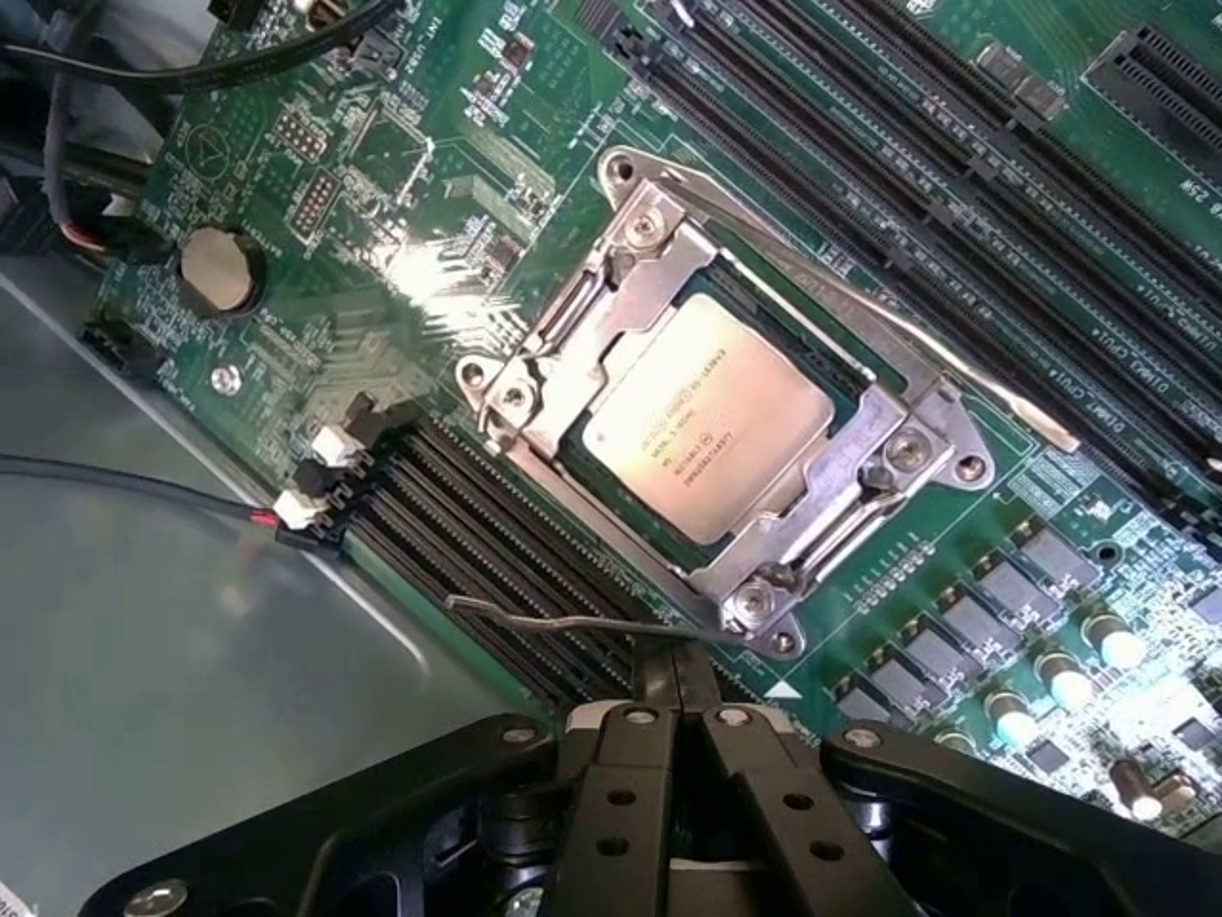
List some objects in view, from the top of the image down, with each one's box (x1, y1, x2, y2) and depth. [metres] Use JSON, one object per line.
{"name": "black cable", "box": [0, 0, 405, 94], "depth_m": 0.145}
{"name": "green motherboard", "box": [99, 0, 1222, 835], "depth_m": 0.170}
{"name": "black expansion slot", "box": [825, 0, 1222, 325], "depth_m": 0.136}
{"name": "black expansion slot", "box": [737, 0, 1222, 415], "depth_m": 0.137}
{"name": "black expansion slot", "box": [682, 13, 1216, 474], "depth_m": 0.141}
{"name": "black expansion slot", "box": [1086, 25, 1222, 183], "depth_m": 0.121}
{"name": "black expansion slot", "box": [613, 32, 1222, 560], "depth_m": 0.145}
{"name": "metal CPU socket bracket", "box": [456, 147, 995, 659], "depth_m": 0.157}
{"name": "black cable", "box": [0, 455, 273, 525], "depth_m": 0.177}
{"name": "cylindrical capacitor", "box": [1083, 613, 1146, 669], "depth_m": 0.147}
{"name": "cylindrical capacitor", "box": [1035, 651, 1094, 713], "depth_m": 0.151}
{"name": "cylindrical capacitor", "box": [985, 692, 1039, 751], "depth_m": 0.156}
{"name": "cylindrical capacitor", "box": [934, 732, 976, 757], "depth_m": 0.167}
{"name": "cylindrical capacitor", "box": [1109, 758, 1163, 821], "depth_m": 0.156}

